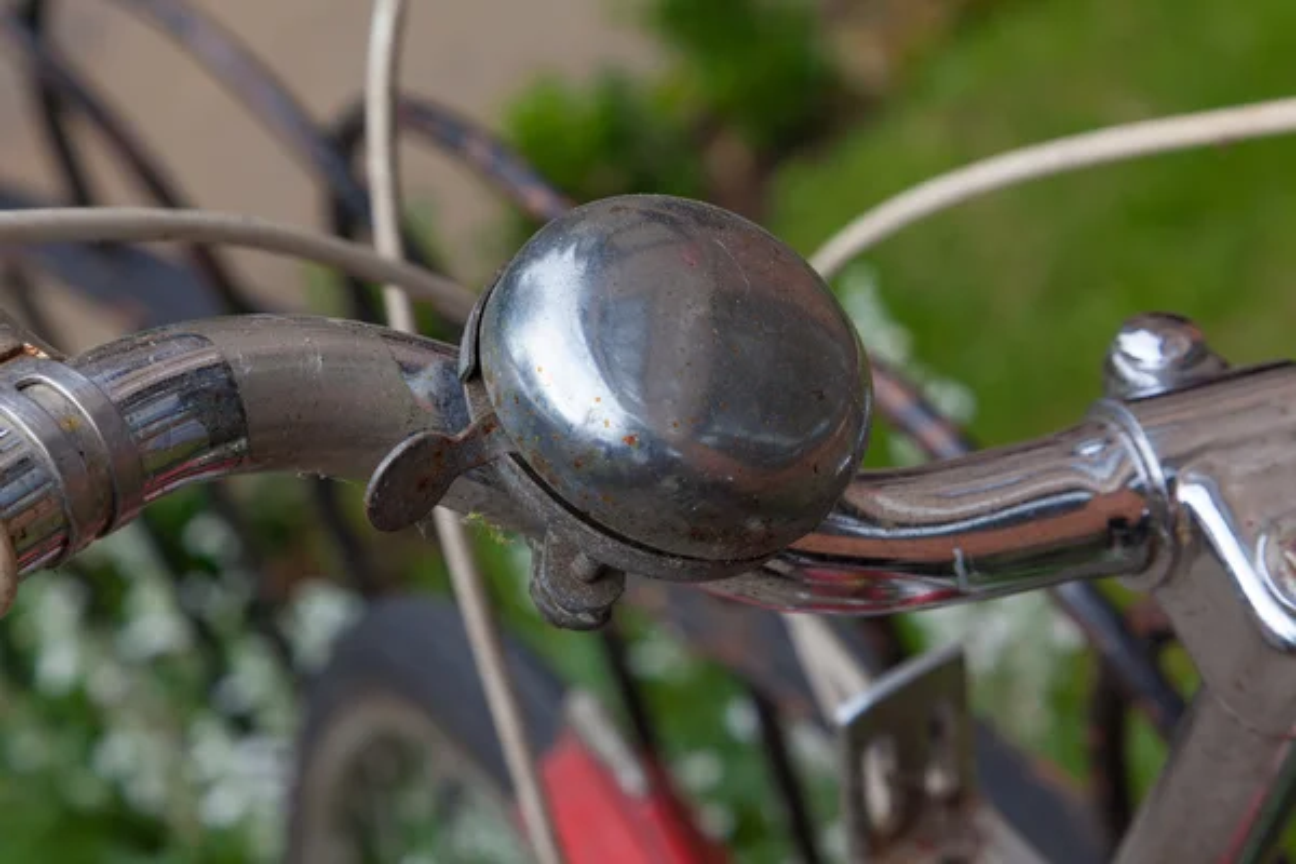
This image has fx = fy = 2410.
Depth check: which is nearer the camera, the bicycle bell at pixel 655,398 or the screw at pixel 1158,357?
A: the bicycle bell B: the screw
A: the bicycle bell
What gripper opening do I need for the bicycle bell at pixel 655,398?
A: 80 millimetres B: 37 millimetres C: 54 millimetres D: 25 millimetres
C: 54 millimetres
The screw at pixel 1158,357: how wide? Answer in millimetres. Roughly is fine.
17 millimetres.
